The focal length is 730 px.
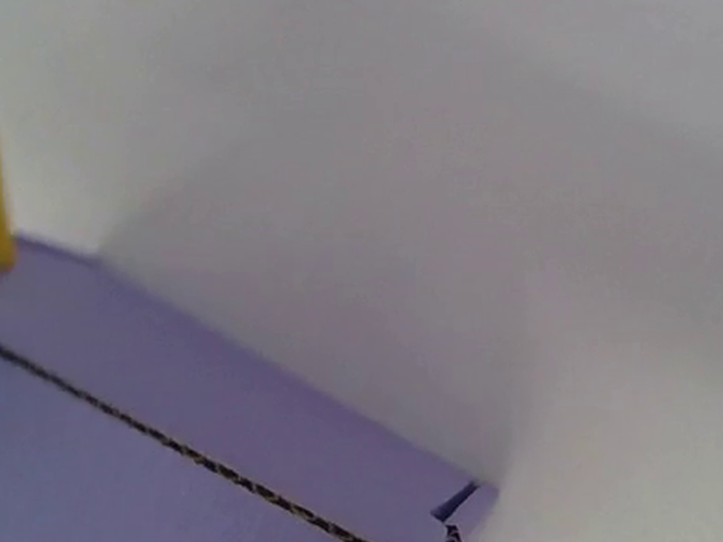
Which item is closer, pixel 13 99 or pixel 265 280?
pixel 265 280

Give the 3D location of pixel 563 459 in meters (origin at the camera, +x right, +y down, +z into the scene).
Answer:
(0.057, 0.053, 0.200)

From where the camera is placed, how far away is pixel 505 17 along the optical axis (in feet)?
0.75

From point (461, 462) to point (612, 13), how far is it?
0.465 ft

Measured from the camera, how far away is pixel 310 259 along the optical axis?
9.04 inches

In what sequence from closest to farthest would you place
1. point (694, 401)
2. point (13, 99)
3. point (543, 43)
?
point (694, 401) → point (543, 43) → point (13, 99)

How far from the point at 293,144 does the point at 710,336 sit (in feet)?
0.46

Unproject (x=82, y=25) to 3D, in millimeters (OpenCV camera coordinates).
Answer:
(-95, -84, 266)

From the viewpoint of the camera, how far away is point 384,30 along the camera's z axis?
0.779 ft

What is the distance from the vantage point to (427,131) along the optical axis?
0.23m

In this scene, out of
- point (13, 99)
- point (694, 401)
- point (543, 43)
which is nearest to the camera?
point (694, 401)

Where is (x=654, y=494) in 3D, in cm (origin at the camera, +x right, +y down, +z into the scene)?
(8.1, 6.2, 19.2)

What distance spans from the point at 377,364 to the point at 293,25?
0.374ft

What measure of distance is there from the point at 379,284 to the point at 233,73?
0.284 feet

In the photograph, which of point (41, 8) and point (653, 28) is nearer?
point (653, 28)

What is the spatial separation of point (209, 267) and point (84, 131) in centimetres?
6.7

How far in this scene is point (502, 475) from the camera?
20.3 centimetres

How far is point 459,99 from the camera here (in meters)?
0.23

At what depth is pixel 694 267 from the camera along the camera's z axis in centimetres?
20.0

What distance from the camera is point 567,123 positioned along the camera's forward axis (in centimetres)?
21.7

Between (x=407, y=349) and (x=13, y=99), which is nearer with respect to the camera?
(x=407, y=349)

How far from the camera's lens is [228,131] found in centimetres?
24.5

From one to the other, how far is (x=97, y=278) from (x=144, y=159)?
4.5cm
